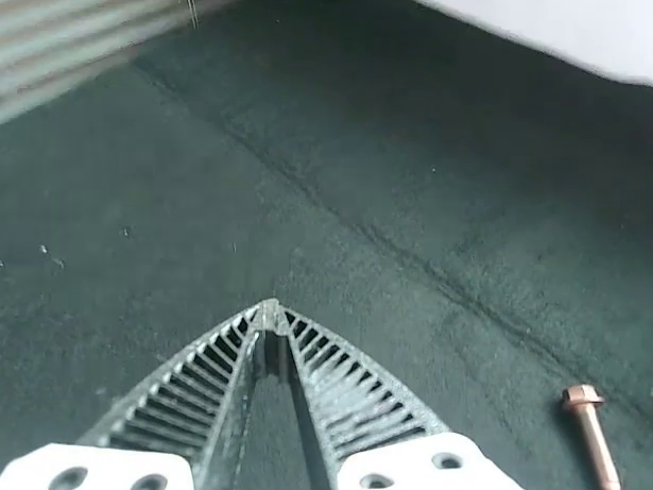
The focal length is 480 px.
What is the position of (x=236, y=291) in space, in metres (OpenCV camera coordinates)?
(-0.055, 0.028, 0.294)

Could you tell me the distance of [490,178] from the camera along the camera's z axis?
373 millimetres

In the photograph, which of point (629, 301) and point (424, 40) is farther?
point (424, 40)

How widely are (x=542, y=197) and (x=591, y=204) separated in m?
0.04

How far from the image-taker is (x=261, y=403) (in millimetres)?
258

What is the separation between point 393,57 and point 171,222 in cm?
27.7

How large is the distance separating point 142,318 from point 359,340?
4.95 inches

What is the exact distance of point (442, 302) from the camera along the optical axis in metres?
0.30

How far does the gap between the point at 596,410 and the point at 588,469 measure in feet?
0.11

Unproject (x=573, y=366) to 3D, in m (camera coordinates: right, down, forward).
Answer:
(0.141, 0.069, 0.284)

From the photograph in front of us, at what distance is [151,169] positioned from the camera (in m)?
0.35

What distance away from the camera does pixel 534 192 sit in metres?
0.37

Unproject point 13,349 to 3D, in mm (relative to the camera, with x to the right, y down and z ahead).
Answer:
(-171, 57, 262)

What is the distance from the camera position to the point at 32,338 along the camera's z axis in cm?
26.6

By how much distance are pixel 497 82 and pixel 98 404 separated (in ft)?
1.36

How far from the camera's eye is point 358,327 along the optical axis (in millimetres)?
287

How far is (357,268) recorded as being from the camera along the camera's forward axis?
0.31 metres

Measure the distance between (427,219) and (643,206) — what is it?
0.17 m

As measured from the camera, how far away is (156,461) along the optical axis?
74 millimetres
